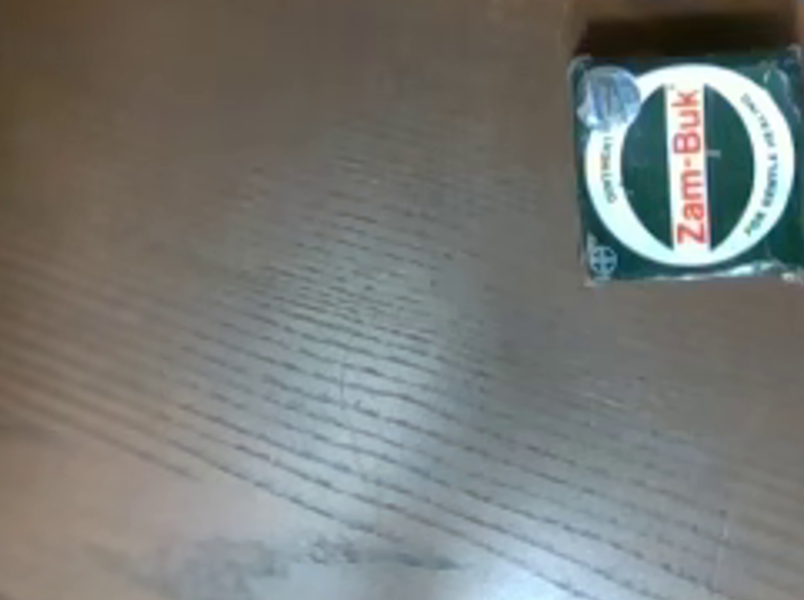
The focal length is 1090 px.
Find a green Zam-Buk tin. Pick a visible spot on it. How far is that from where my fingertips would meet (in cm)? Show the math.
Where the fingertips would meet: pixel (376, 560), depth ~ 9.5 cm
Green Zam-Buk tin: pixel (692, 131), depth ~ 29.3 cm
Ahead = object depth - fingertip depth = 29.3 - 9.5 = 19.8 cm
Right of the fingertips ~ 8.3 cm
Down from the fingertips ~ -4.6 cm
Straight-line distance = sqrt(ahead**2 + right**2 + down**2) = sqrt(19.8**2 + 8.3**2 + (-4.6)**2) = 22.0 cm
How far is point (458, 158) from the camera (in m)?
0.331
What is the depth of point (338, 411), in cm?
34.9
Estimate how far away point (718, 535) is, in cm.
33.4
